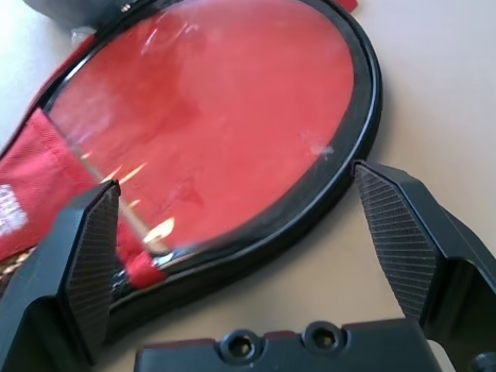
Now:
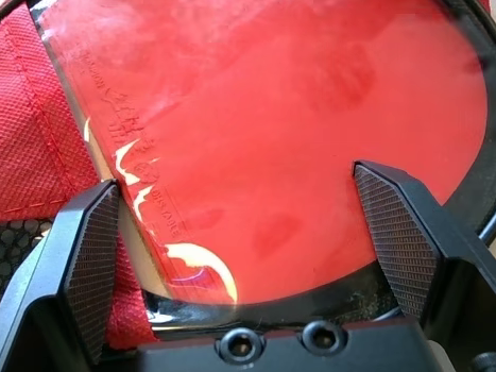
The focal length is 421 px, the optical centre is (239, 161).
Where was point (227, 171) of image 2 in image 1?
[219, 181]
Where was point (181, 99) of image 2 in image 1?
[180, 147]
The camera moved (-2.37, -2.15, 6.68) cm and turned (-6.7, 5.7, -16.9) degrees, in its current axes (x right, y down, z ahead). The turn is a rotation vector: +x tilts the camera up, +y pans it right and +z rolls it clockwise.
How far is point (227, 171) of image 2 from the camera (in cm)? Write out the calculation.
In image 1: (219, 181)
Lens distortion: small
Corrected for the turn = (219, 181) rotated by (6.7, -5.7, 16.9) degrees = (179, 119)
Disparity in y = 119 - 171 = -52 px
Pixels from centre = 119 - 161 = -42 px
Depth = (focal length * move down - pixels from centre * move ahead) / disparity = (421 * (-2.15) - (-42) * 6.68) / (-52) = (-905.15 - (-280.56)) / (-52) = -624.59 / (-52) = 12.0 cm
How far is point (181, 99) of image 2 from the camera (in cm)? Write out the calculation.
In image 1: (180, 147)
Lens distortion: small
Corrected for the turn = (180, 147) rotated by (6.7, -5.7, 16.9) degrees = (150, 74)
Disparity in x = 150 - 181 = -31 px
Pixels from centre = 150 - 239 = -89 px
Depth = (focal length * move right - pixels from centre * move ahead) / disparity = (421 * (-2.37) - (-89) * 6.68) / (-31) = (-997.77 - (-594.52)) / (-31) = -403.25 / (-31) = 13.0 cm
